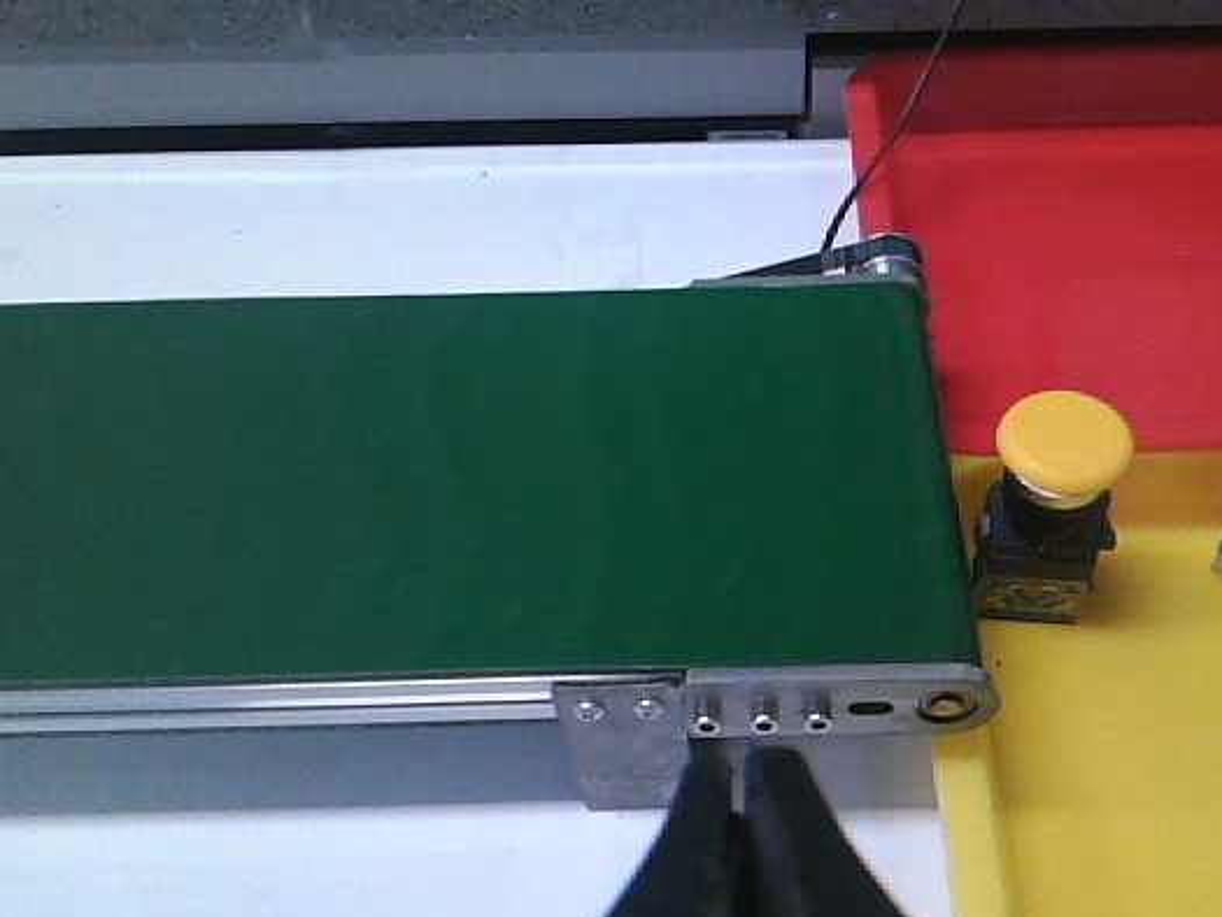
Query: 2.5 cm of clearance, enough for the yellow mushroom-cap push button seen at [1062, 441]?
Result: No.
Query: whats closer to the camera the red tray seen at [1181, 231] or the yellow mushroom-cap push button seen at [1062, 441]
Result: The yellow mushroom-cap push button.
